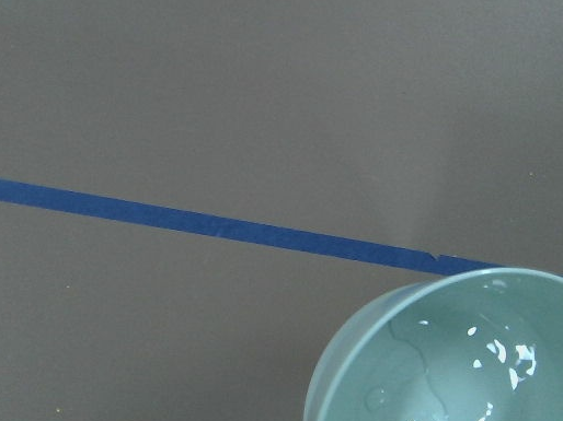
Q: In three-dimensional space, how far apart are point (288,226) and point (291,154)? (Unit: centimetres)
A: 3.6 centimetres
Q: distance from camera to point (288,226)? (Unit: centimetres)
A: 25.2 centimetres
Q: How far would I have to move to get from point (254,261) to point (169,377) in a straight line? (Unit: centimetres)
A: 7.0 centimetres
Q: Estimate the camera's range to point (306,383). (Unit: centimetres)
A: 25.6 centimetres
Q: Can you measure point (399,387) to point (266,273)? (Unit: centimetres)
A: 7.9 centimetres
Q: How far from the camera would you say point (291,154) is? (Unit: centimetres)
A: 25.1 centimetres
